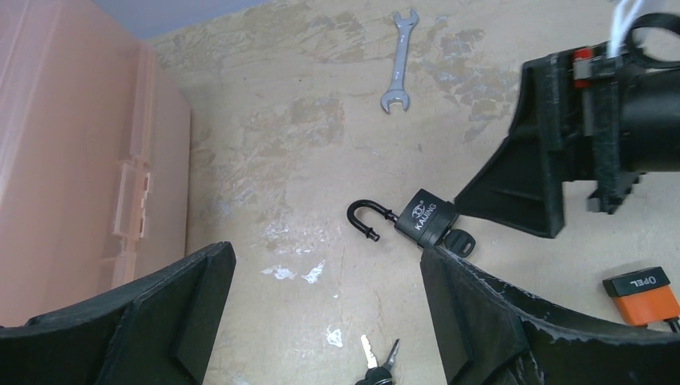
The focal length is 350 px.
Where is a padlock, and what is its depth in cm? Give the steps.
Position in the image: (428, 216)
Endpoints: (409, 238), (417, 191)
Size in the image = √((417 − 409)² + (238 − 191)²) = 48 px
True size ≈ 5.0 cm
Distance from the camera = focal length × true size ÷ size in the image = 350 × 5.0 ÷ 48 = 36.5 cm
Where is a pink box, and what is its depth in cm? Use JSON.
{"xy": [95, 115], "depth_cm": 31.0}
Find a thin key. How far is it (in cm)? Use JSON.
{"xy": [371, 360], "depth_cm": 33.7}
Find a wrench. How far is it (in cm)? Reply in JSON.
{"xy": [395, 95], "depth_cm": 44.0}
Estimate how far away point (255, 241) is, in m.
0.407
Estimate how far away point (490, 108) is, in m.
0.415
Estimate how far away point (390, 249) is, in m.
0.375
